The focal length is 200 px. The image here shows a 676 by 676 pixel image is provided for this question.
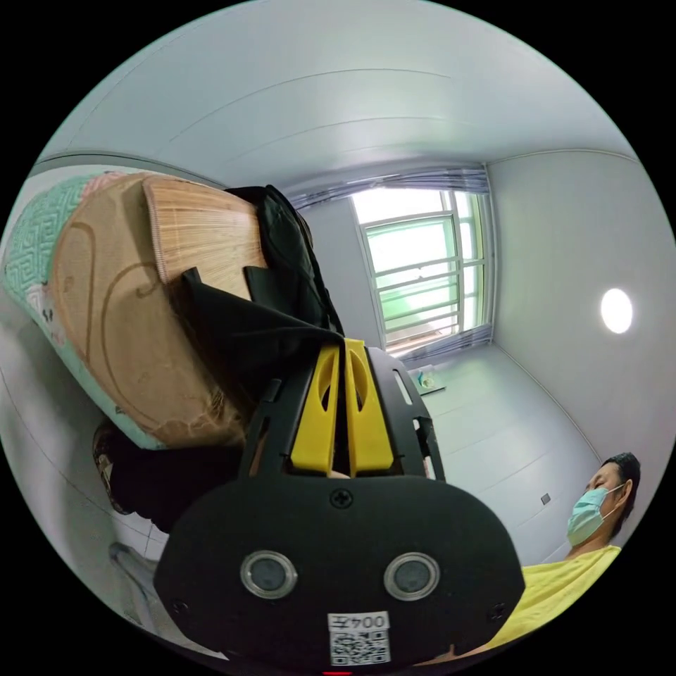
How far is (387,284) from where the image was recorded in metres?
2.869

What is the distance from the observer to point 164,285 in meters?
0.216

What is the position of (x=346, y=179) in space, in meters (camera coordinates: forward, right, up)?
(2.001, 0.097, 2.046)

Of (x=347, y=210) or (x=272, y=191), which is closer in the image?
(x=272, y=191)

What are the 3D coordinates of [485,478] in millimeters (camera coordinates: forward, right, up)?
(1526, 1612, -1485)

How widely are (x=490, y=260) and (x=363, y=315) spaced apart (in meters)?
2.302

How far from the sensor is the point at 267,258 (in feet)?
2.231

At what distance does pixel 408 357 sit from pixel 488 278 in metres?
1.946

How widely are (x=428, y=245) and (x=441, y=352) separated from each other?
182.6 centimetres

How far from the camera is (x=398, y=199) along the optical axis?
222.6 cm

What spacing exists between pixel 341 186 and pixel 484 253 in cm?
237.8

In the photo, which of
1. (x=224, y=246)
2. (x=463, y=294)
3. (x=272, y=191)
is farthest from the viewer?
(x=463, y=294)

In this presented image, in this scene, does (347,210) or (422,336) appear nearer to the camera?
(347,210)

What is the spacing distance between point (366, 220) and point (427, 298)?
153.1 cm

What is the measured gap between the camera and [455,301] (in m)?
2.969

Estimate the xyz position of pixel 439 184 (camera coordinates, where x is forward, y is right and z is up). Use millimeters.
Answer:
(1956, 1349, 2121)

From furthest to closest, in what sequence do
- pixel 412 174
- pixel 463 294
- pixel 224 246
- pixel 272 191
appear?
1. pixel 463 294
2. pixel 412 174
3. pixel 272 191
4. pixel 224 246

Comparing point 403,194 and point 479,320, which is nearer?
point 403,194

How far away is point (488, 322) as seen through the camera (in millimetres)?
3006

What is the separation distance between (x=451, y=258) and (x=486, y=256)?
65.1 centimetres

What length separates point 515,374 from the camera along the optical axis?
7.794 feet

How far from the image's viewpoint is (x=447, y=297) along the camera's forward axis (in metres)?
2.962

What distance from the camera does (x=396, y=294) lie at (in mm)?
2971
